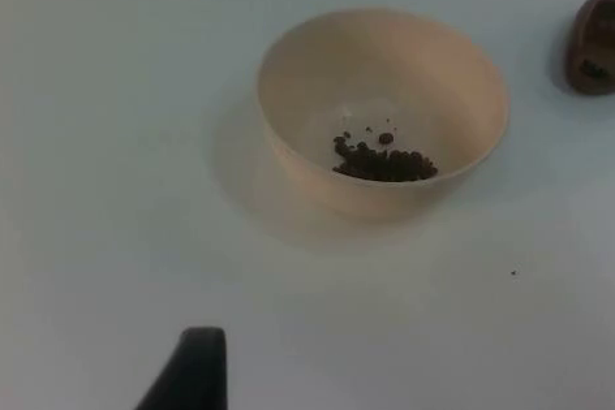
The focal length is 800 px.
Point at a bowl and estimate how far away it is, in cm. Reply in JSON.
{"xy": [365, 74], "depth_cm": 53.1}
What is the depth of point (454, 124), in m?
0.510
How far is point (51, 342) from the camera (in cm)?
43.4
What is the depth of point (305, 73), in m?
0.517
